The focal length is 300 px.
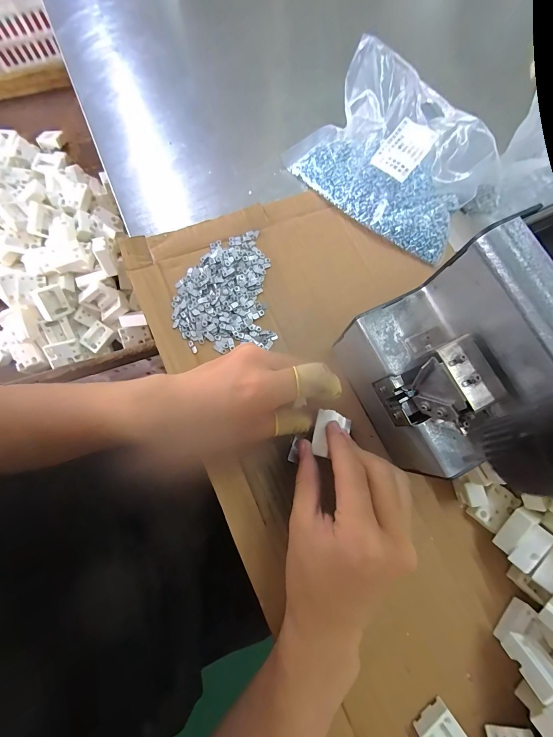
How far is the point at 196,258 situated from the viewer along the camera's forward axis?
0.302m

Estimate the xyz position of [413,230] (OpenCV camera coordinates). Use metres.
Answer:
(0.139, -0.140, 0.309)

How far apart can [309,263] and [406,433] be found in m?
0.193

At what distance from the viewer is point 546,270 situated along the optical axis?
0.514ft

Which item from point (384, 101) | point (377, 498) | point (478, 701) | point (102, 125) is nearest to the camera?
point (377, 498)

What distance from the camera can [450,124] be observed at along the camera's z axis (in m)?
0.280

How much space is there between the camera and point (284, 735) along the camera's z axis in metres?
0.180

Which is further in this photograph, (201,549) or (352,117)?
(201,549)

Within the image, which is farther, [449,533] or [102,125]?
[102,125]

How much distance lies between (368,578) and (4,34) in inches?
44.18

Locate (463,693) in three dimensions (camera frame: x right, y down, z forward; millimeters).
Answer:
(145, 254, 237)

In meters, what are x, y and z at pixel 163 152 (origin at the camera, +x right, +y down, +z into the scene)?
(-0.126, -0.242, 0.341)

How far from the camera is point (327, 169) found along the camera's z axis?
33.3 cm

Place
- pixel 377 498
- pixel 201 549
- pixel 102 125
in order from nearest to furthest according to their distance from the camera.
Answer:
pixel 377 498, pixel 102 125, pixel 201 549

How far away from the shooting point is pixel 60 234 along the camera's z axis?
0.374 metres

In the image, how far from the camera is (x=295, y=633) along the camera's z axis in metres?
0.188

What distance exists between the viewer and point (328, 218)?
331mm

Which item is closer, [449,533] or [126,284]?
[449,533]

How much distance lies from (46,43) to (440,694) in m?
1.222

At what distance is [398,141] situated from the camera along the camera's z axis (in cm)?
29.3

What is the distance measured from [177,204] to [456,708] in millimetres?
508

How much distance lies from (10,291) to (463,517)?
0.543m

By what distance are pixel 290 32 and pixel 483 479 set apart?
54.63 inches
